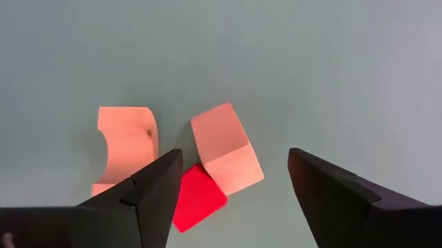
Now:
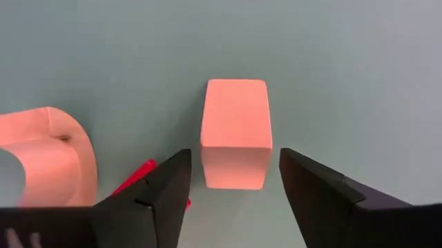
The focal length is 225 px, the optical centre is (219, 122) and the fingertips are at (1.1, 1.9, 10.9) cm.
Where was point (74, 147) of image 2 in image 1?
[152, 141]
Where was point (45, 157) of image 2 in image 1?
[131, 145]
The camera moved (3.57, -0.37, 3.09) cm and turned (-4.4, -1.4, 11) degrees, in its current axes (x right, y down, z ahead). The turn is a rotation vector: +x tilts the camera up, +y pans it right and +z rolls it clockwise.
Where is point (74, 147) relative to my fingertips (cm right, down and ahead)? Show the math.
Match in image 1: (152, 141)
Lens distortion: small
Corrected for the turn = (152, 141) rotated by (4.4, 1.4, -11) degrees = (161, 135)
Shift in x = 161 - 74 = 87 px
Pixels from centre = 161 - 219 = -58 px
Depth = (focal length * move right - pixels from centre * move ahead) / shift = (225 * 3.57 - (-58) * 3.09) / 87 = (803.25 - (-179.22)) / 87 = 982.47 / 87 = 11.3 cm
Right of the camera = (x - centre x) * depth / focal length = (74 - 219) * 11.3 / 225 = -7.3 cm
Down from the camera = (y - centre y) * depth / focal length = (147 - 122) * 11.3 / 225 = 1.3 cm
Offset = (right, down, depth) - fingertips = (-7.3, 1.3, 11.3) - (1.1, 1.9, 10.9) = (-8.4, -0.6, 0.4) cm
Would closing now pinch that exact spot? no
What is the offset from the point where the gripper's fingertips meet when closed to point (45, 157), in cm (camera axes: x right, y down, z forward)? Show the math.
Match in image 1: (131, 145)
Lens distortion: small
Corrected for the turn = (131, 145) rotated by (4.4, 1.4, -11) degrees = (142, 143)
Shift in x = 142 - 45 = 97 px
Pixels from centre = 142 - 219 = -77 px
Depth = (focal length * move right - pixels from centre * move ahead) / shift = (225 * 3.57 - (-77) * 3.09) / 97 = (803.25 - (-237.93)) / 97 = 1041.18 / 97 = 10.7 cm
Right of the camera = (x - centre x) * depth / focal length = (45 - 219) * 10.7 / 225 = -8.3 cm
Down from the camera = (y - centre y) * depth / focal length = (157 - 122) * 10.7 / 225 = 1.7 cm
Offset = (right, down, depth) - fingertips = (-8.3, 1.7, 10.7) - (1.1, 1.9, 10.9) = (-9.4, -0.2, -0.2) cm
Would closing now pinch that exact spot? no
